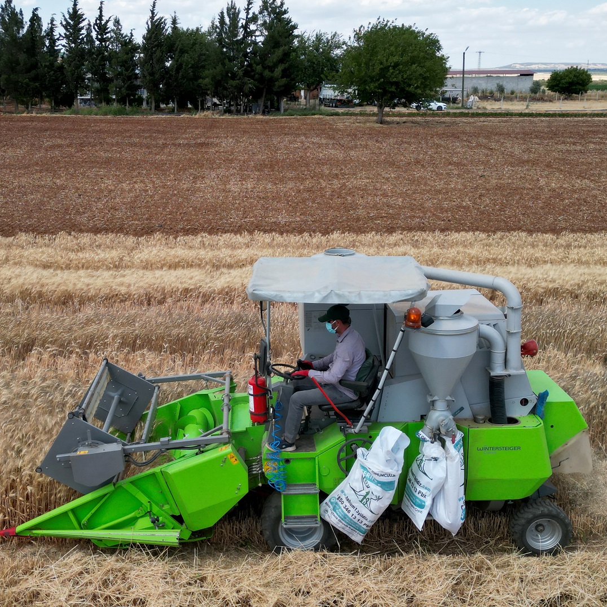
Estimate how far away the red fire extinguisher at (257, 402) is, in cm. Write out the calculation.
Endpoints: (255, 374), (260, 423)
Real span ≈ 39.9 cm
Span in pixels = √((260 - 255)² + (423 - 374)²) = 49 px
Focal length ≈ 690 px
Distance = focal length × real span / span in pixels = 690 × 39.9 / 49 = 561.9 cm
